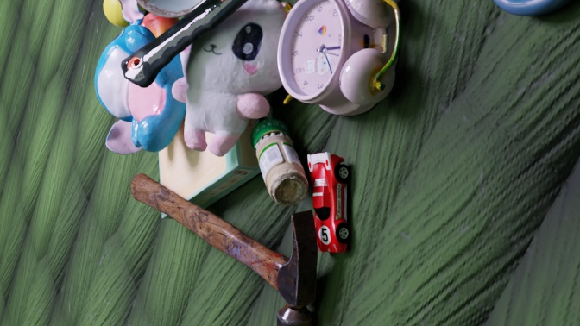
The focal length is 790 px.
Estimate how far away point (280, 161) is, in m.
0.756
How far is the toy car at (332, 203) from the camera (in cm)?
73.3
